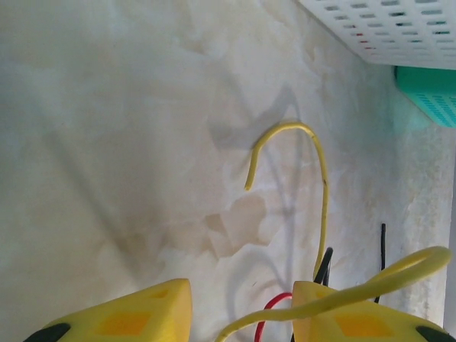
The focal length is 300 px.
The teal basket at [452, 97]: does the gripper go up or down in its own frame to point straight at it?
In gripper coordinates, the vertical direction toward the teal basket at [452, 97] is up.
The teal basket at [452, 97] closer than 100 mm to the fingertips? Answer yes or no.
No.
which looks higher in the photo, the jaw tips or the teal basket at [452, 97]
In the photo, the teal basket at [452, 97] appears higher than the jaw tips.
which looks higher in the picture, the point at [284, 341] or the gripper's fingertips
In the picture, the gripper's fingertips appear higher than the point at [284, 341].
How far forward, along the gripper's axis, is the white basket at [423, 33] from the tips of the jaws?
To be level with the white basket at [423, 33], the gripper must still advance 0.096 m.
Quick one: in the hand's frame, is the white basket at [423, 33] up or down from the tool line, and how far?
The TCP, moving up or down in the gripper frame to center on the white basket at [423, 33], needs to go 0.075 m up.
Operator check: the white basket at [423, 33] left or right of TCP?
Compared with the jaws, the white basket at [423, 33] is off to the right.
